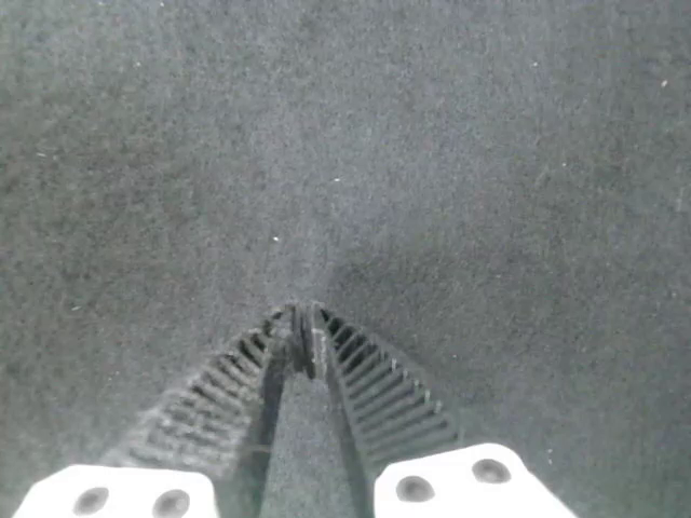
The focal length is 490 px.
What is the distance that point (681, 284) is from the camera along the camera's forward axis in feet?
0.48

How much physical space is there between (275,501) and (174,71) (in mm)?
131

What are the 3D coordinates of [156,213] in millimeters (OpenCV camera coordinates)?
(-54, -11, 145)

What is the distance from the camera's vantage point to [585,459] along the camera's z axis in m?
0.15

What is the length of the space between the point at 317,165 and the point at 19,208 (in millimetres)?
89

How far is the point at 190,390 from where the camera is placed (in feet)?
0.32

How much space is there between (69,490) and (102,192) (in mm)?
94

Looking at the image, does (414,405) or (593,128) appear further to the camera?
(593,128)

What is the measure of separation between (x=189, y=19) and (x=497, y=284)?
118mm

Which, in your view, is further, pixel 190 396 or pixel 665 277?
pixel 665 277

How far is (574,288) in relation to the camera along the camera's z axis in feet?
0.48

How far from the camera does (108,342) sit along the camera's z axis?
148 mm

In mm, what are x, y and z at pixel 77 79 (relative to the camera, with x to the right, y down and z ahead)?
(-76, -50, 143)

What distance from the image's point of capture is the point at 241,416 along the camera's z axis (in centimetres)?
9.2

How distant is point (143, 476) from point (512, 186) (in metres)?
0.12

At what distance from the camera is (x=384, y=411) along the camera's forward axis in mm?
95

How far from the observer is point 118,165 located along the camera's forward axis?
0.14 m

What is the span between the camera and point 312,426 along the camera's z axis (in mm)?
147

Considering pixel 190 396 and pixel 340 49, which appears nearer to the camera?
pixel 190 396

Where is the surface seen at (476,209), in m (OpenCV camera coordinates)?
(0.041, -0.012, 0.145)

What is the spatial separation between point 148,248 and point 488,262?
10.1cm
